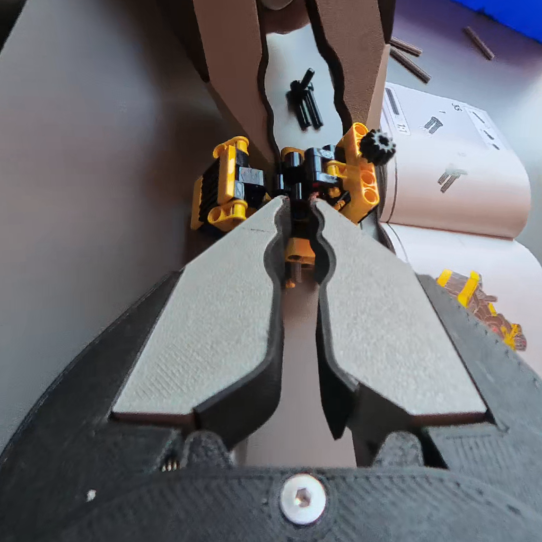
viewer distance to the spot at pixel x=224, y=42:
5.8 inches
closer: the spot at pixel x=510, y=132 or the spot at pixel x=2, y=193:
the spot at pixel x=2, y=193
the spot at pixel x=40, y=207 camera distance:
6.6 inches
larger camera distance the spot at pixel x=376, y=352 or the spot at pixel x=298, y=51:
the spot at pixel x=298, y=51
distance from camera to the spot at pixel x=276, y=283:
3.8 inches
